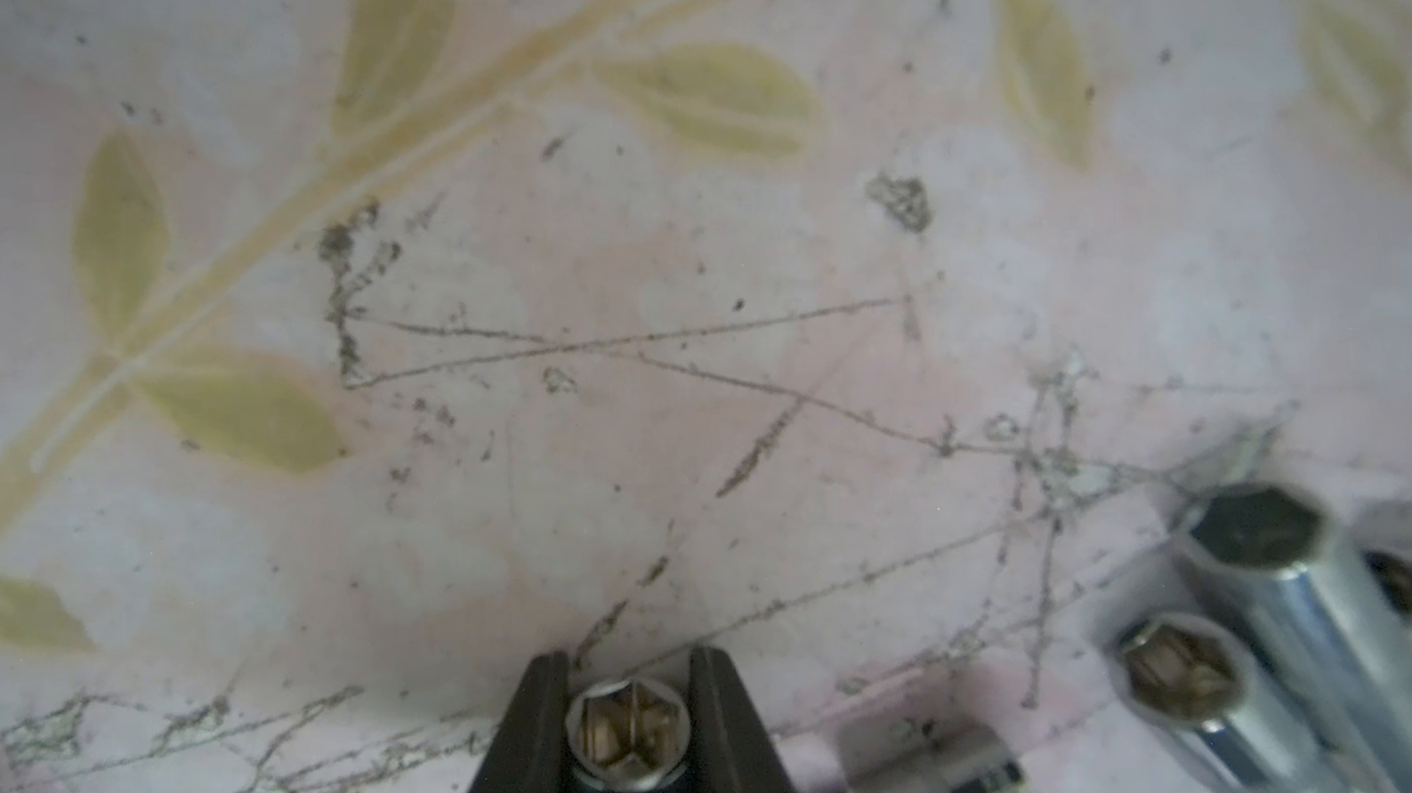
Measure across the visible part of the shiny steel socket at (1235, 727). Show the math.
True size ≈ 1.7 cm
Edges: (1187, 771), (1281, 687)
Size in pixels = √((1281 - 1187)² + (771 - 687)²) = 126 px
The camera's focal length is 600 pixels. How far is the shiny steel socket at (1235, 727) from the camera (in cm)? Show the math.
Distance from the camera = focal length × true size / size in pixels = 600 × 1.7 / 126 = 8.1 cm
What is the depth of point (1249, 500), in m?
0.09
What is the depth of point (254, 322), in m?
0.09
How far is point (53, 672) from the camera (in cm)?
9.6
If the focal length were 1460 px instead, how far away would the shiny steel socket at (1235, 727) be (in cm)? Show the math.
Distance from the camera = focal length × true size / size in pixels = 1460 × 1.7 / 126 = 19.7 cm
